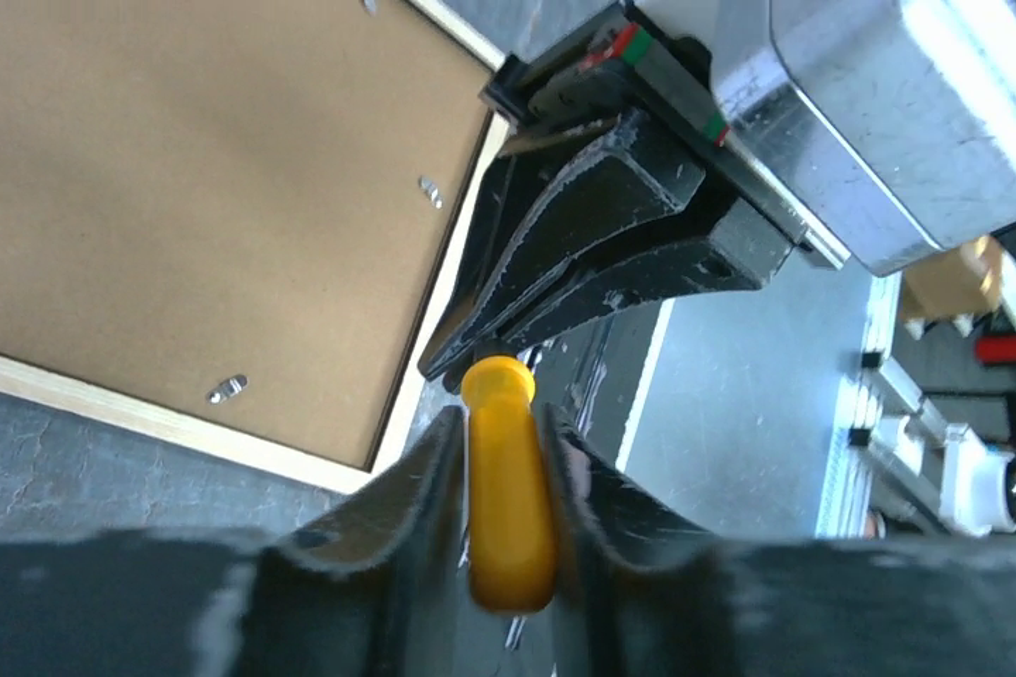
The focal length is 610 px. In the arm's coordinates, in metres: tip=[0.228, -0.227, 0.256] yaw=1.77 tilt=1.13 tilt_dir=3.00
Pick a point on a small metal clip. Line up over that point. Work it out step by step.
Small metal clip: at (232, 387)
Going straight down, the gripper lands at: (501, 416)
Error right in the image ≈ -0.017 m
Error up in the image ≈ 0.019 m
Image right, in the arm's axes = (cos(yaw), sin(yaw)) = (cos(1.77), sin(1.77)) = (-0.198, 0.980)
Image up, in the arm's axes = (-sin(yaw), cos(yaw)) = (-0.980, -0.198)
Move = error right × image right + error up × image up = -0.017 × (-0.198, 0.980) + 0.019 × (-0.980, -0.198) = (-0.015, -0.020) m
Goal = tip + move = (0.228, -0.227) + (-0.015, -0.020) = (0.213, -0.247) m
Distance to move = √((-0.015)² + (-0.020)²) = 0.025 m
Lined up before moving (within 0.02 m)? 0.025 ≥ 0.02, so no
